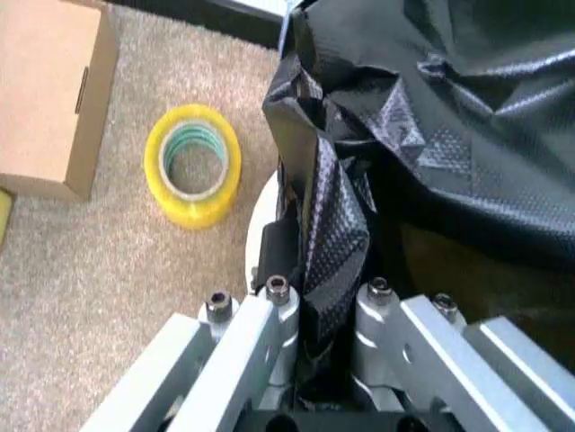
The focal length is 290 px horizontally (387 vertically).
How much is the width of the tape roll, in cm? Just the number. 11.8
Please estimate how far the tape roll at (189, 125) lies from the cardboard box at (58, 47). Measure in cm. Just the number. 16.6
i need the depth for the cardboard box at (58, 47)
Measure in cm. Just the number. 35.5
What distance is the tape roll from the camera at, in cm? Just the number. 39.1
